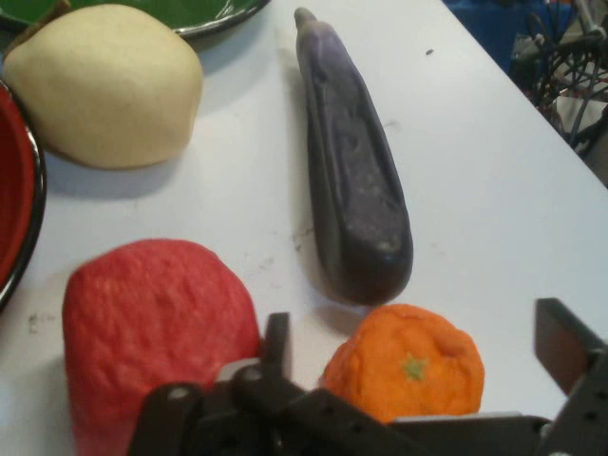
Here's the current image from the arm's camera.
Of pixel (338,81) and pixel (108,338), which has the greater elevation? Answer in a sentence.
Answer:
It's pixel (108,338).
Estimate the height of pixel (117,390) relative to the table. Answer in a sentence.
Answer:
It's 2.7in up.
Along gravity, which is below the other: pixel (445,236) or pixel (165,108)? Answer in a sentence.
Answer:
It's pixel (445,236).
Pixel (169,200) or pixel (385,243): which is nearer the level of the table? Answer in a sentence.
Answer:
It's pixel (169,200).
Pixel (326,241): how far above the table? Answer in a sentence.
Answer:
Its height is 0.9in.
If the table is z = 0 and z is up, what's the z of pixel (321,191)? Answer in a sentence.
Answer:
It's 1.0in up.
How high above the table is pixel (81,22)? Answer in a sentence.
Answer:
It's 2.5in up.
